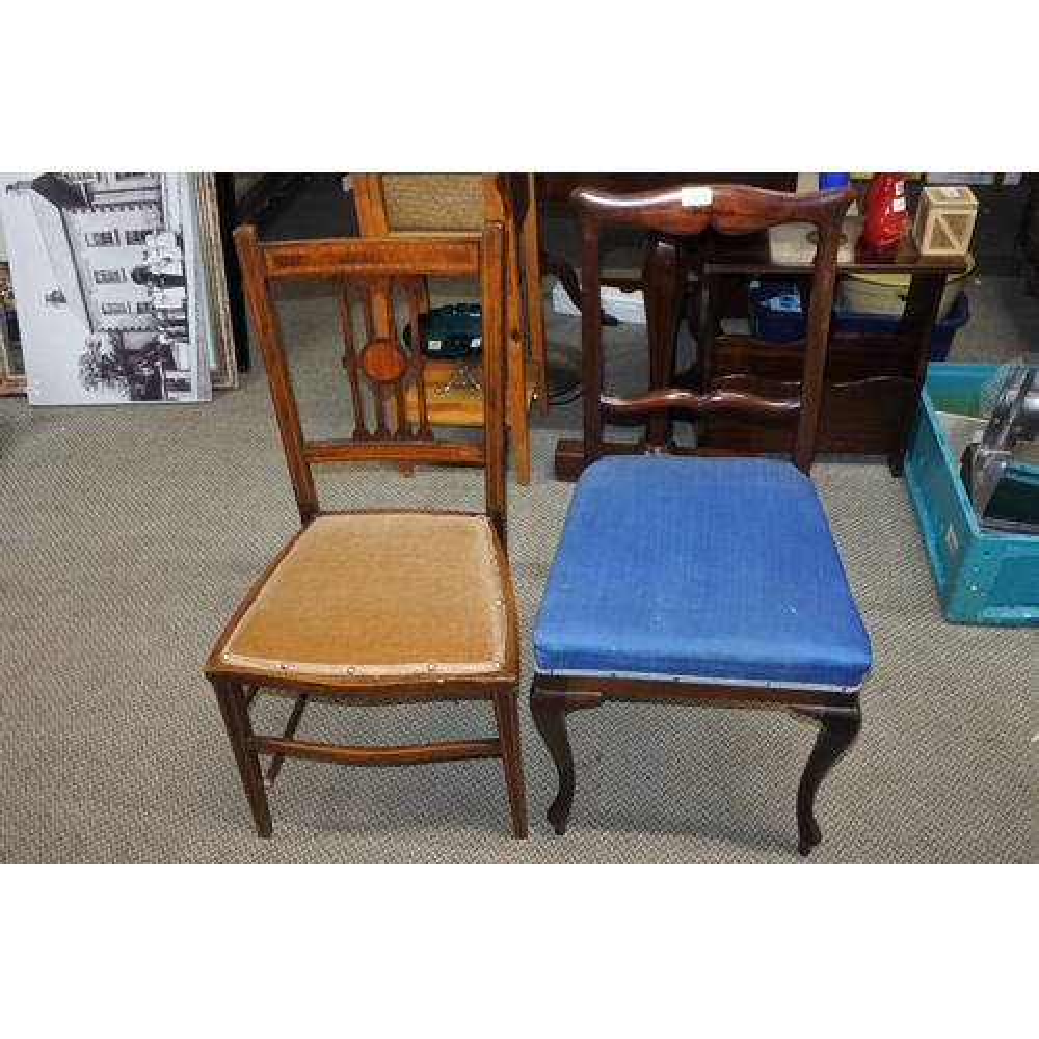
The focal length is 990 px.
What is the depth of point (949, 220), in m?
2.143
